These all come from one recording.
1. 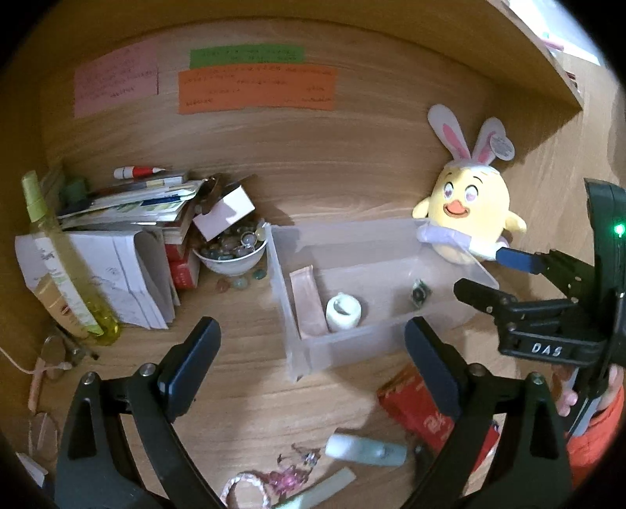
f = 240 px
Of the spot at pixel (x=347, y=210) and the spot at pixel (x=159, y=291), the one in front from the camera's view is the spot at pixel (x=159, y=291).
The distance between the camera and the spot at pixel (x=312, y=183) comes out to 14 inches.
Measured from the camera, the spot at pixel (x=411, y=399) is 7 inches away.
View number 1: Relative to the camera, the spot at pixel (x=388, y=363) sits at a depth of 9 inches.
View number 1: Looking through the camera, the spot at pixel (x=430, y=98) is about 12 inches away.
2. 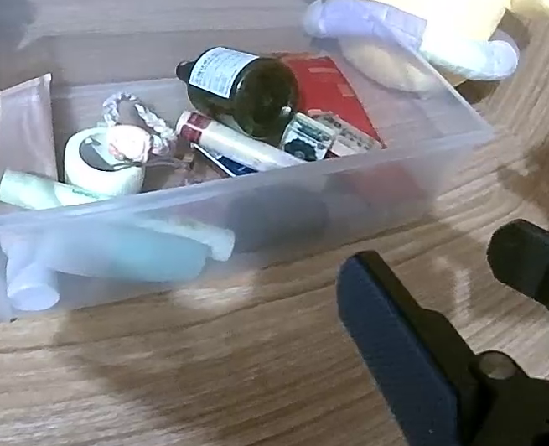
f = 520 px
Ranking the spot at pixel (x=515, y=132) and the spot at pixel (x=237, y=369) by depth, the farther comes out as the spot at pixel (x=515, y=132).
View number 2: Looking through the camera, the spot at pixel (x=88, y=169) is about 9 inches away.
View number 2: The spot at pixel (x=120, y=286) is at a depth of 8 inches.
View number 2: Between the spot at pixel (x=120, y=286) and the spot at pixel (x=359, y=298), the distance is 5 inches.
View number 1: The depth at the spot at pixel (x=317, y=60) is 10 inches.
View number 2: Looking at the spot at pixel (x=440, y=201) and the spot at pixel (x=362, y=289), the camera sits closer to the spot at pixel (x=362, y=289).
